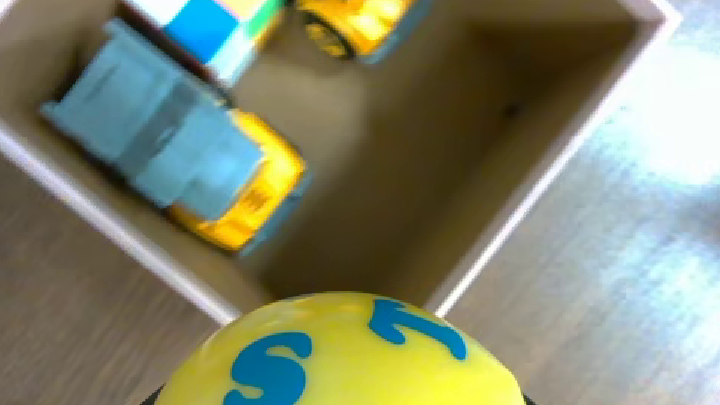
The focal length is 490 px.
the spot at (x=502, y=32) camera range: 25.2 cm
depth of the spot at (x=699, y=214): 29.3 cm
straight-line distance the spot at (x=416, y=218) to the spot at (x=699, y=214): 17.2 cm
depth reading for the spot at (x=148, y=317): 25.7 cm
